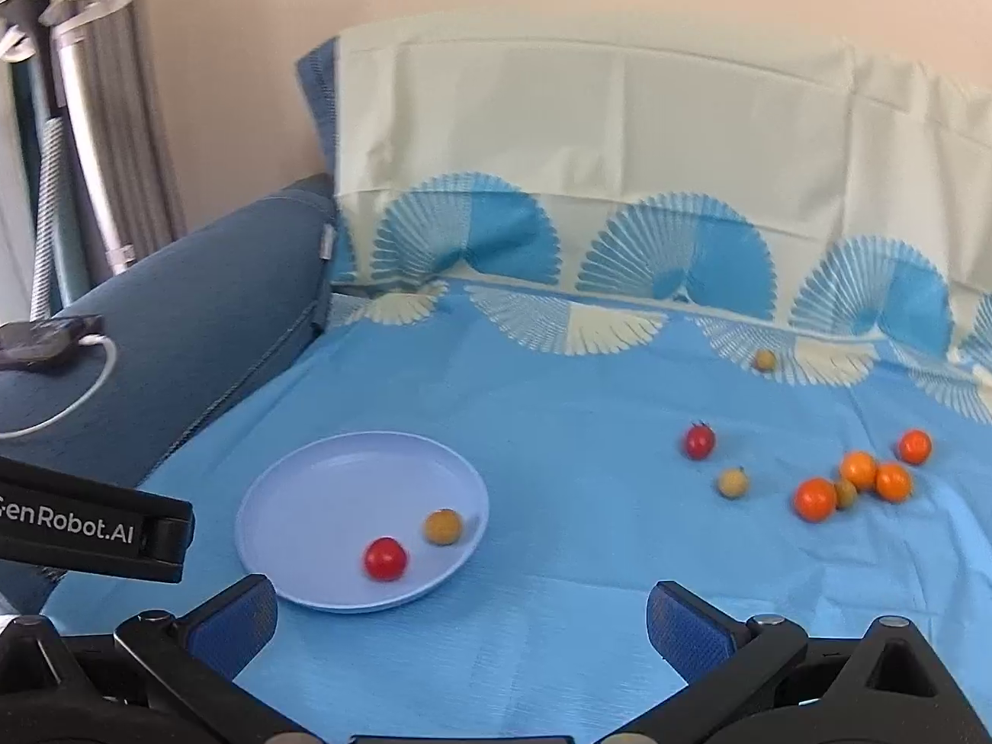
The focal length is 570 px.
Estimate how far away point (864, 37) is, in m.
0.47
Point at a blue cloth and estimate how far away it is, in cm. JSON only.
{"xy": [534, 641], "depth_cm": 34.6}
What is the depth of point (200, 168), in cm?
93.2
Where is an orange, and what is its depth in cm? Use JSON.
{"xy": [856, 465], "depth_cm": 42.2}
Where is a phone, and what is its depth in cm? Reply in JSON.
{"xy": [43, 344], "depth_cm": 37.0}
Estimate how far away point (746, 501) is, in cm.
42.9
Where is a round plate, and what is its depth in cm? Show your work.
Pixel: (309, 517)
Opposite edges: (236, 534), (487, 509)
Span in the image = sqrt((487 - 236)**2 + (534 - 509)**2) = 252 px
Physical span ~ 18.8 cm
Distance = focal length * physical span / span in the image = 570 * 18.8 / 252 = 42.5 cm
